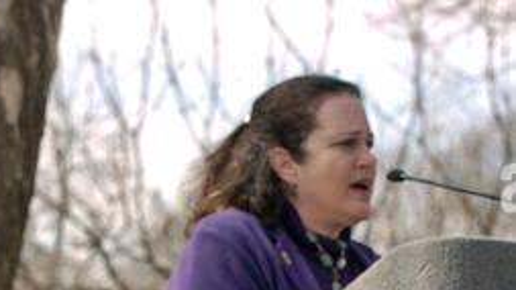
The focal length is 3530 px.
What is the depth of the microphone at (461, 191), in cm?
747.3
